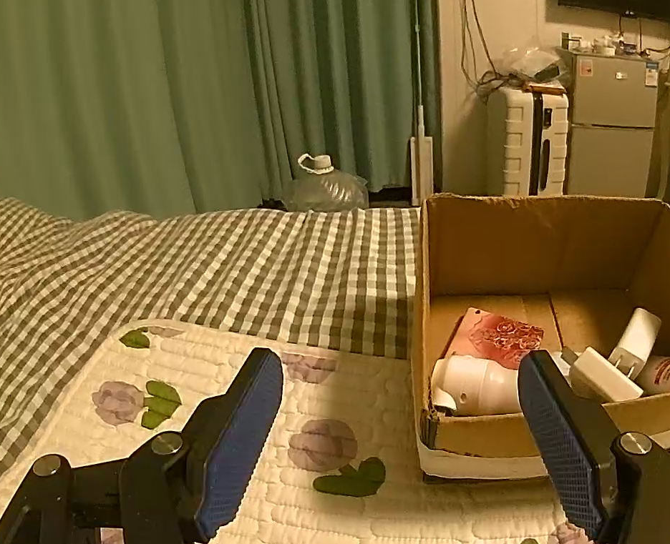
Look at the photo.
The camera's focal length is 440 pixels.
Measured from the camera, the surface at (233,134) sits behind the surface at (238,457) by 1.8 m.
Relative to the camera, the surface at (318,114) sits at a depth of 2.1 m.
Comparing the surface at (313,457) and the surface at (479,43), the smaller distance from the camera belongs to the surface at (313,457).
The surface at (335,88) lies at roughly 2.0 m from the camera.
